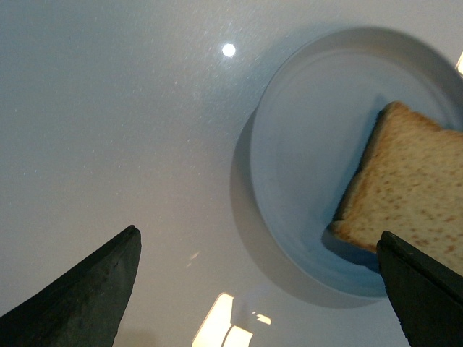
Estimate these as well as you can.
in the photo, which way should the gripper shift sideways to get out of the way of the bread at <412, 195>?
Left
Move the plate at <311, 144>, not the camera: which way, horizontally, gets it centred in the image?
Left
